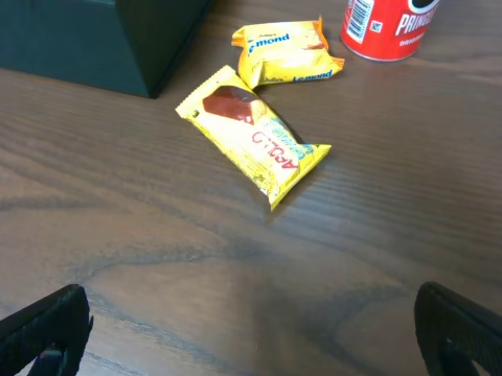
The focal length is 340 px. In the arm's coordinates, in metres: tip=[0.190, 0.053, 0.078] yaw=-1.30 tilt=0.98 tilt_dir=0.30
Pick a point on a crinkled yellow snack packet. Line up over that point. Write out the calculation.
Crinkled yellow snack packet: pixel (232, 116)
Where the gripper would land: (254, 348)
Offset right in the image ≈ -0.013 m
Offset up in the image ≈ 0.136 m
Image right, in the arm's axes = (cos(yaw), sin(yaw)) = (cos(-1.30), sin(-1.30)) = (0.267, -0.964)
Image up, in the arm's axes = (-sin(yaw), cos(yaw)) = (0.964, 0.267)
Move = offset right × image right + offset up × image up = -0.013 × (0.267, -0.964) + 0.136 × (0.964, 0.267) = (0.128, 0.049) m
Target = tip + move = (0.190, 0.053) + (0.128, 0.049) = (0.318, 0.102) m
Distance to move = √(0.128² + 0.049²) = 0.137 m
Already lined up (within 0.02 m)? 0.137 ≥ 0.02, so no
